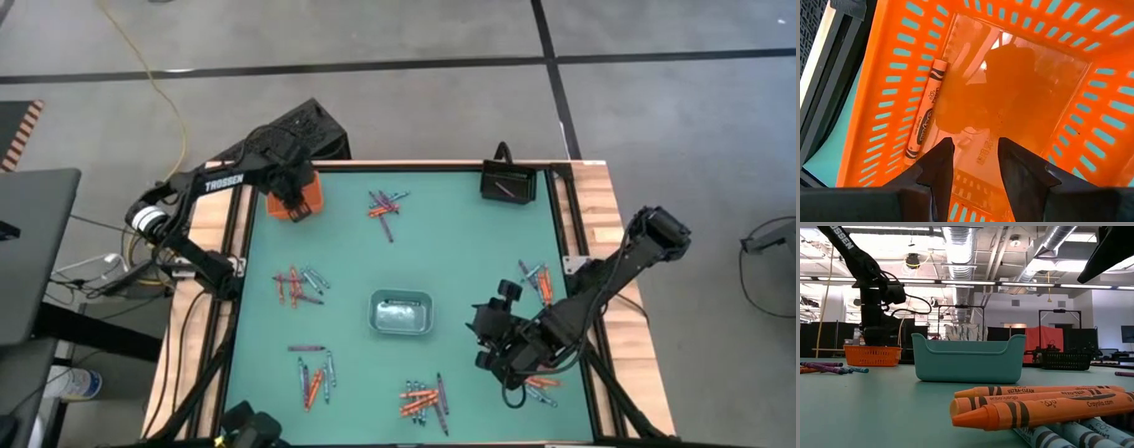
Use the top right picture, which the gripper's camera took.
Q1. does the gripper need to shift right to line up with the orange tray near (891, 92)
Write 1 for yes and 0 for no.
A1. 0

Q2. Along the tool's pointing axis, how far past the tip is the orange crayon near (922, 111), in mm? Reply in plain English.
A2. Along where the gripper points, the separation between its tips and the orange crayon near (922, 111) is 31 millimetres.

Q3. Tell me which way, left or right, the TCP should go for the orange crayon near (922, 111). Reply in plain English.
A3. In this image, the orange crayon near (922, 111) sits on the gripper's left.

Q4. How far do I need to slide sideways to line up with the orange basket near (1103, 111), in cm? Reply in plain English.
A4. The TCP must translate sideways to align with the orange basket near (1103, 111), by 5.9 centimetres to the right.

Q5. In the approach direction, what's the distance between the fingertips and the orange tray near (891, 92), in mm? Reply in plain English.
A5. Depth-wise, along the approach, the orange tray near (891, 92) lies in front of the fingers by 5 millimetres.

